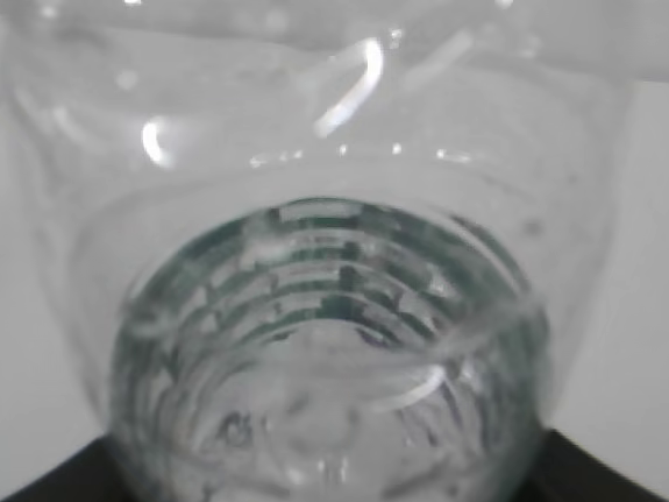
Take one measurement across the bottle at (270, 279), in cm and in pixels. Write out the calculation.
Real span ~ 28.0 cm
Endpoints: (42, 279), (592, 279)
Apparent span = 592 - 42 = 550 px
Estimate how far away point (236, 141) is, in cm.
37.8
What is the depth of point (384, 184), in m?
0.341
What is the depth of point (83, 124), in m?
0.392
